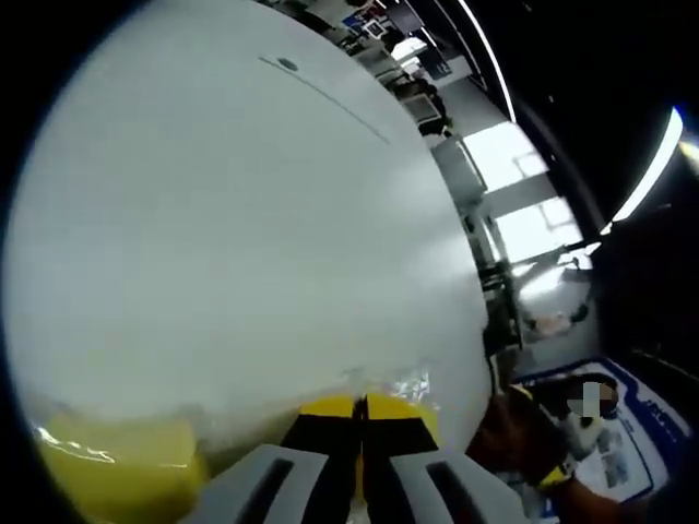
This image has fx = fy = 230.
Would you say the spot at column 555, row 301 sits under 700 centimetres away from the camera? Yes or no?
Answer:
yes
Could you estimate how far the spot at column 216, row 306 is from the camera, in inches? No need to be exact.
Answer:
4 inches
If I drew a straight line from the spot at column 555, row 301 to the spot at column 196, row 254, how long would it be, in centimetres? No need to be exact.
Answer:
446 centimetres
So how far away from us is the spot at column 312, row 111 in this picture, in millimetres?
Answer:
213 millimetres
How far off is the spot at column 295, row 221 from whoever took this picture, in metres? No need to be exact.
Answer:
0.15 metres
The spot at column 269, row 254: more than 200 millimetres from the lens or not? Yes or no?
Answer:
no
